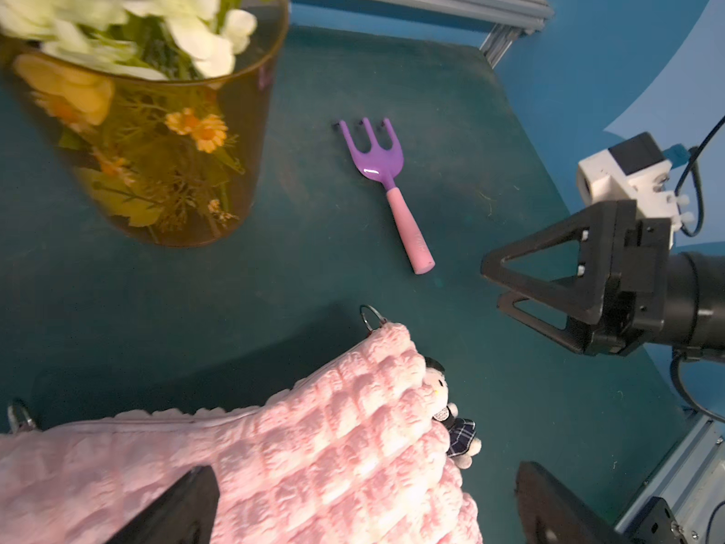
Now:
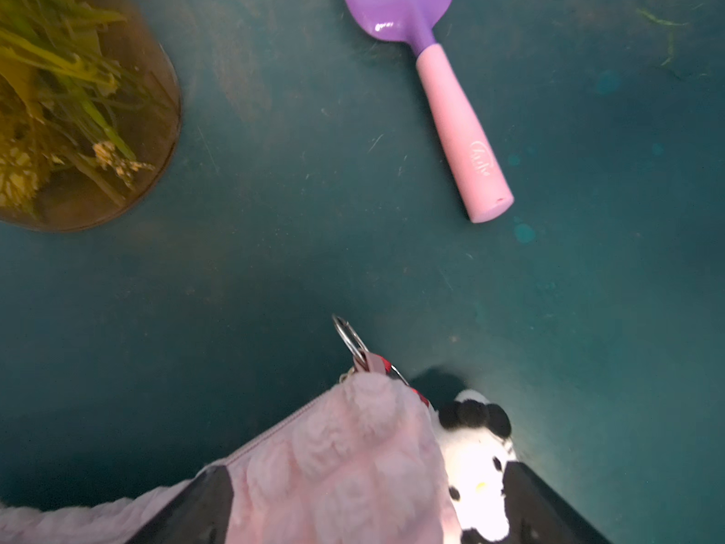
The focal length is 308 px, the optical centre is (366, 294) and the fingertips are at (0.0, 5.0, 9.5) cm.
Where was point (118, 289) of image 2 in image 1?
[206, 288]
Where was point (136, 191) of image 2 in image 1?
[227, 230]
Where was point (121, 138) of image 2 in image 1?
[227, 199]
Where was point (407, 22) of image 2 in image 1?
[382, 174]
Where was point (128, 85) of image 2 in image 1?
[247, 172]
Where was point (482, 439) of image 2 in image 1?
[432, 368]
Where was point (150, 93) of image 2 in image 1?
[247, 180]
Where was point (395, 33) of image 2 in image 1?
[376, 177]
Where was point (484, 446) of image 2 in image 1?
[433, 371]
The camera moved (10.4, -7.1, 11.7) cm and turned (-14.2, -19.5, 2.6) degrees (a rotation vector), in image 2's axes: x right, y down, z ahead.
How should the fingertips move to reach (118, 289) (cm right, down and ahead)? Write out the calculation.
Same point in image 1: (206, 288)
Lens distortion: small
Corrected for the turn = (206, 288) rotated by (14.2, 19.5, -2.6) degrees = (319, 218)
Disparity in x = 319 − 118 = 201 px
Pixels from centre = 319 − 366 = -47 px
Depth = (focal length × move right − pixels from centre × move ahead) / disparity = (308 × 10.4 − (-47) × 11.7) / 201 = (3203.2 − (-549.9)) / 201 = 3753.1 / 201 = 18.7 cm
Right of the camera = (x − centre x) × depth / focal length = (118 − 366) × 18.7 / 308 = -15.1 cm
Down from the camera = (y − centre y) × depth / focal length = (289 − 294) × 18.7 / 308 = -0.3 cm
Offset = (right, down, depth) − fingertips = (-15.1, -0.3, 18.7) − (0.0, 5.0, 9.5) = (-15.1, -5.3, 9.2) cm
Between the fingers? no
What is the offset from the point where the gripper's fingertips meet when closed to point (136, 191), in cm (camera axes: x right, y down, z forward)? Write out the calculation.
Same point in image 1: (227, 230)
Lens distortion: small
Corrected for the turn = (227, 230) rotated by (14.2, 19.5, -2.6) degrees = (330, 158)
Disparity in x = 330 − 136 = 194 px
Pixels from centre = 330 − 366 = -36 px
Depth = (focal length × move right − pixels from centre × move ahead) / disparity = (308 × 10.4 − (-36) × 11.7) / 194 = (3203.2 − (-421.2)) / 194 = 3624.4 / 194 = 18.7 cm
Right of the camera ≈ -14.0 cm
Down from the camera ≈ -5.9 cm
Offset = (right, down, depth) − fingertips = (-14.0, -5.9, 18.7) − (0.0, 5.0, 9.5) = (-14.0, -10.9, 9.2) cm
Between the fingers? no
